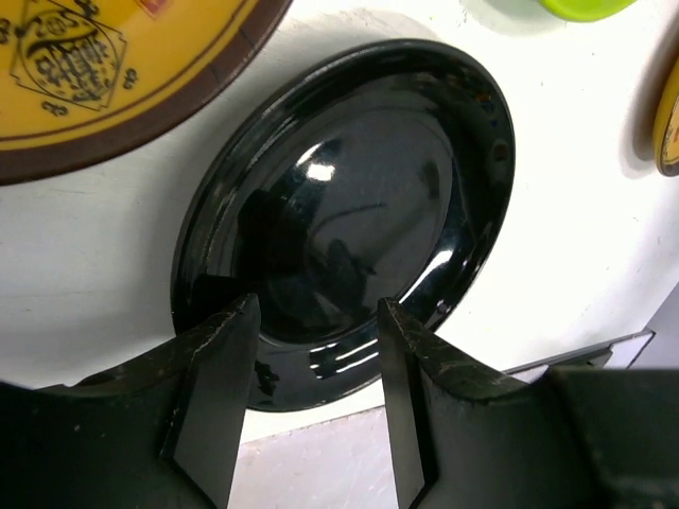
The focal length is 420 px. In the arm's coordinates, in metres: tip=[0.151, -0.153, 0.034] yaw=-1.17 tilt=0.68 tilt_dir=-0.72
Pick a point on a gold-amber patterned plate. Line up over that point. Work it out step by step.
Gold-amber patterned plate: at (100, 74)
Where the gripper would land: (296, 286)
Gap right in the picture ≈ -0.046 m
Gap up in the picture ≈ 0.081 m
Picture right, in the arm's axes = (cos(yaw), sin(yaw)) = (cos(-1.17), sin(-1.17)) = (0.390, -0.921)
Picture up, in the arm's axes = (-sin(yaw), cos(yaw)) = (0.921, 0.390)
Move = gap right * picture right + gap up * picture up = -0.046 * (0.390, -0.921) + 0.081 * (0.921, 0.390) = (0.057, 0.074) m
Goal = tip + move = (0.151, -0.153) + (0.057, 0.074) = (0.208, -0.079) m
Distance to move = sqrt(0.057^2 + 0.074^2) = 0.093 m
Lined up before the move (within 0.02 m)? 0.093 >= 0.02, so no
